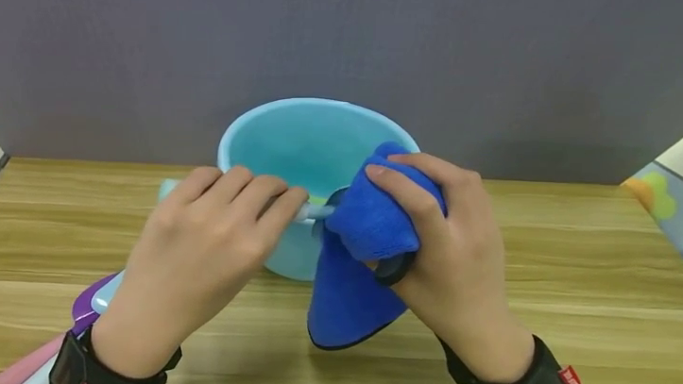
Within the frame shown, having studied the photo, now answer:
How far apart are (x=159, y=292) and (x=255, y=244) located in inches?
2.43

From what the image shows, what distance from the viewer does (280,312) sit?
51.3 centimetres

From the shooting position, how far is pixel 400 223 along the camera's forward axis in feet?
0.890

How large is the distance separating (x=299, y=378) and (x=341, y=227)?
262mm

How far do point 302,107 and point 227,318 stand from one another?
296 millimetres

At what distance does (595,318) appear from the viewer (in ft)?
1.835

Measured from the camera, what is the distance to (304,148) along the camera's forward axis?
0.544m

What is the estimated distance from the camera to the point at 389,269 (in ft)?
0.939

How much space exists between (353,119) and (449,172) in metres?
0.242

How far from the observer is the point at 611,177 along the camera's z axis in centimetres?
74.8

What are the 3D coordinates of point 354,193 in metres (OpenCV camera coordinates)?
(0.008, 0.001, 0.286)

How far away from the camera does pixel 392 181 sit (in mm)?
277

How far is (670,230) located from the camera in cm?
69.1

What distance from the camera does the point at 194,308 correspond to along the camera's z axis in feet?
0.764

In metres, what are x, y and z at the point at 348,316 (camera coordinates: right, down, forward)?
(0.005, 0.118, 0.369)

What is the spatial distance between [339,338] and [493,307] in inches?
5.52

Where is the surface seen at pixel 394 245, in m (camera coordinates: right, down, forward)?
(0.031, 0.036, 0.267)
